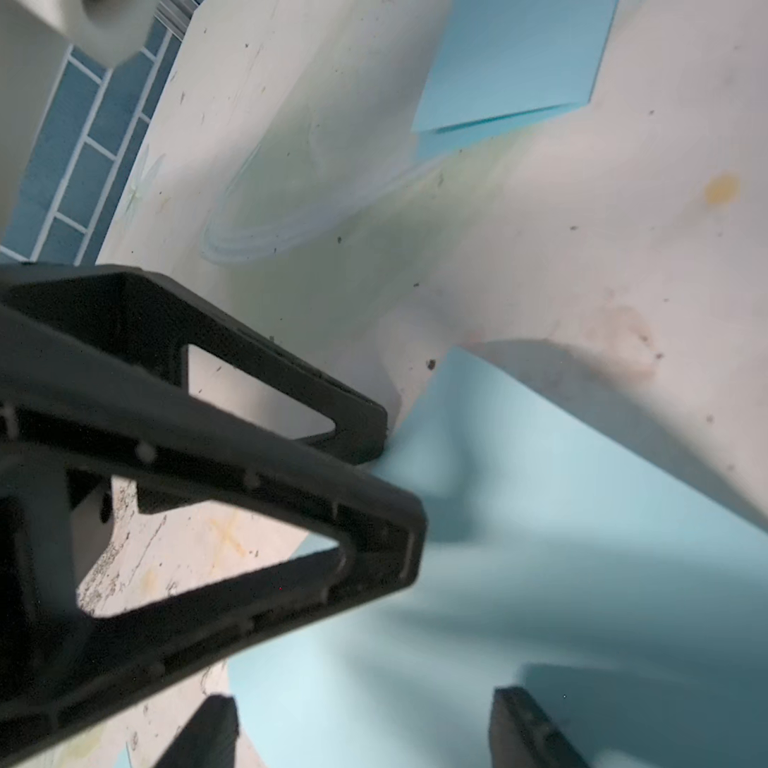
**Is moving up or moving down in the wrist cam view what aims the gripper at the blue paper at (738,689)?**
Should be up.

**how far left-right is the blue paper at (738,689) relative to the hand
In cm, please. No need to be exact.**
My estimate is 6 centimetres right.

